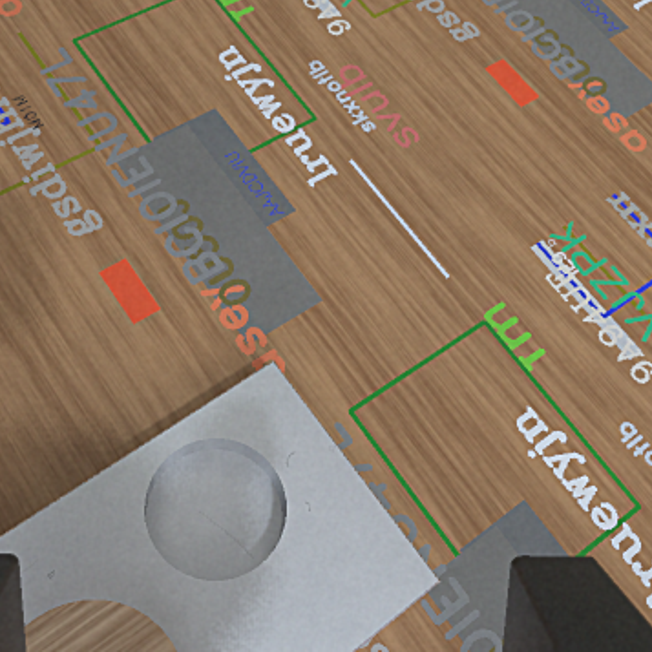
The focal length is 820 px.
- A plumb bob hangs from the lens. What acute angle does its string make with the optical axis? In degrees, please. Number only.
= 26
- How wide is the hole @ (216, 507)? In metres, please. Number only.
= 0.04
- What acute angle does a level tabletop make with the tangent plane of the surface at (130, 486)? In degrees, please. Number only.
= 0
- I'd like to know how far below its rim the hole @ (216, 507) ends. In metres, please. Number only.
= 0.01
